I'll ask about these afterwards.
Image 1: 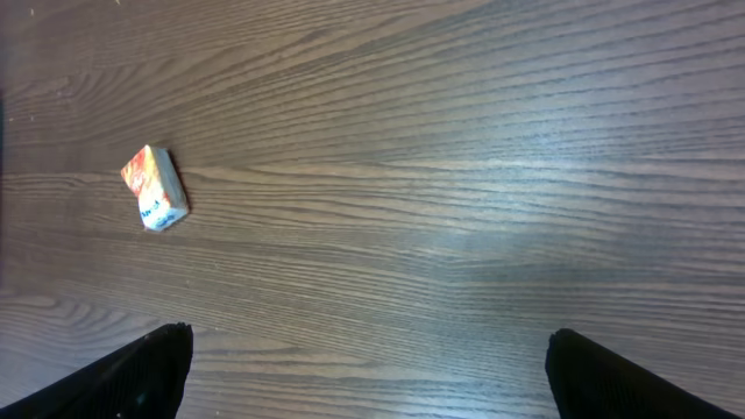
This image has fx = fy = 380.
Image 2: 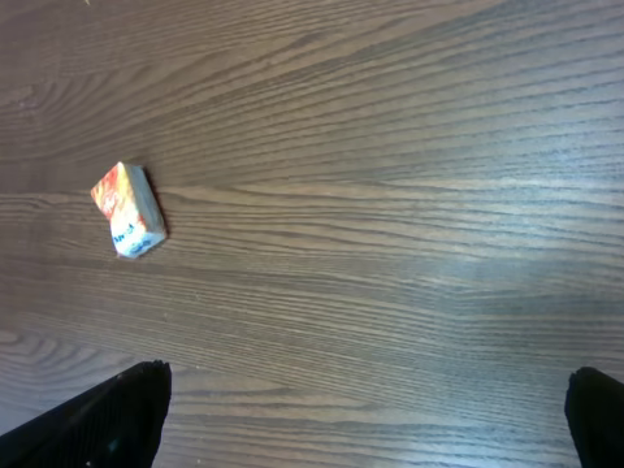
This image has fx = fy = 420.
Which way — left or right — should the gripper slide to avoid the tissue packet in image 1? Right.
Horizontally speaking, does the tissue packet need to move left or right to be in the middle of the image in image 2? Right.
